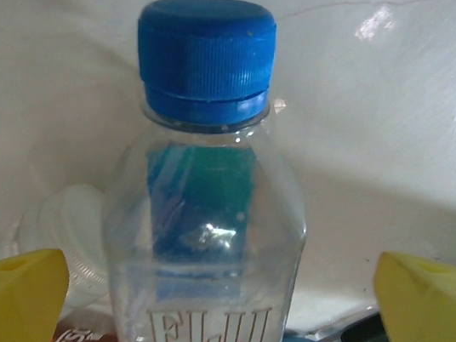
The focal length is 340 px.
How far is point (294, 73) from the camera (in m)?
0.11
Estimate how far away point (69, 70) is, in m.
0.11
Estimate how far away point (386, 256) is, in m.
0.09
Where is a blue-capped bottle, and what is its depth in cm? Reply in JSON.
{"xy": [207, 75], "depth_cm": 6.3}
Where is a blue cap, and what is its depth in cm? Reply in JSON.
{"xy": [207, 48], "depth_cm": 6.1}
